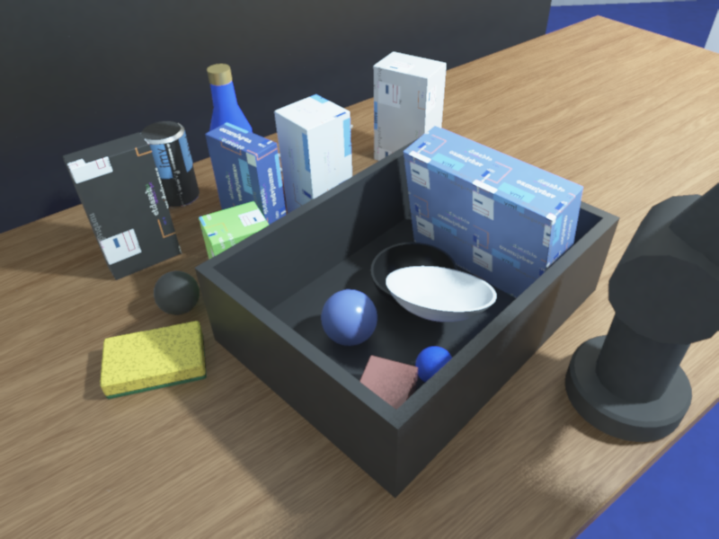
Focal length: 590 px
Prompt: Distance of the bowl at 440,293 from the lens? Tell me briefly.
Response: About 716 millimeters from the camera.

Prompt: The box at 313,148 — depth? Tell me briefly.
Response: 745 millimeters, roughly.

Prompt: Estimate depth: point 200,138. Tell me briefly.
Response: I'd say 1211 millimeters.

